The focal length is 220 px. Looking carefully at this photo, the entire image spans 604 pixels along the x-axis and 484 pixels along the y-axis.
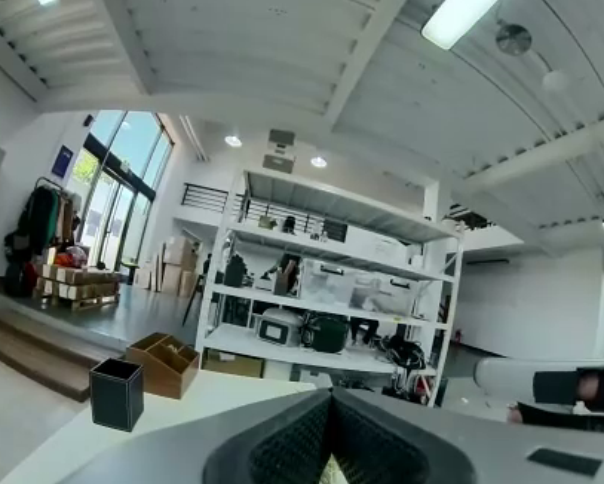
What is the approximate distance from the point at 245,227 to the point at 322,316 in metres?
0.88

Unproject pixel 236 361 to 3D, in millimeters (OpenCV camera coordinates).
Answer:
(-458, 788, 1353)

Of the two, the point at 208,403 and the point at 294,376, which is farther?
the point at 294,376

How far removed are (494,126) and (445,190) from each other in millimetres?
901

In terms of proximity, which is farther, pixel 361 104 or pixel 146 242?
pixel 146 242

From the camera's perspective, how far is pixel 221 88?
2066mm

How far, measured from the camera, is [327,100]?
2.01 meters

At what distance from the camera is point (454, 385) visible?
1956 mm

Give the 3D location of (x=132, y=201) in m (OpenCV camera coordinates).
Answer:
(-4.138, -1.122, 4.962)

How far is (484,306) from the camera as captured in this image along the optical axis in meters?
4.50

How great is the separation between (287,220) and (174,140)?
20.498ft

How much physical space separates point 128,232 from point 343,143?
216.16 inches

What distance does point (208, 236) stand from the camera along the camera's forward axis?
7056mm

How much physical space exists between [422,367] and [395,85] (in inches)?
91.23

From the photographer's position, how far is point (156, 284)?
190.92 inches

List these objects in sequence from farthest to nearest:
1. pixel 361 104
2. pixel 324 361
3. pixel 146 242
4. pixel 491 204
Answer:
pixel 146 242, pixel 491 204, pixel 361 104, pixel 324 361

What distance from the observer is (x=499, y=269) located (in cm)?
438.7

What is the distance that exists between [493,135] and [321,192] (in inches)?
71.29

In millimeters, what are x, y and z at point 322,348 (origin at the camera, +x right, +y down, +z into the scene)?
(147, 794, 1546)

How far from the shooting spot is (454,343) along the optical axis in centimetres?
496.6

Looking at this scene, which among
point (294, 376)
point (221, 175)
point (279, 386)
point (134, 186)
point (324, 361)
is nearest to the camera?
point (279, 386)

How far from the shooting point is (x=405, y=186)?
769.6cm
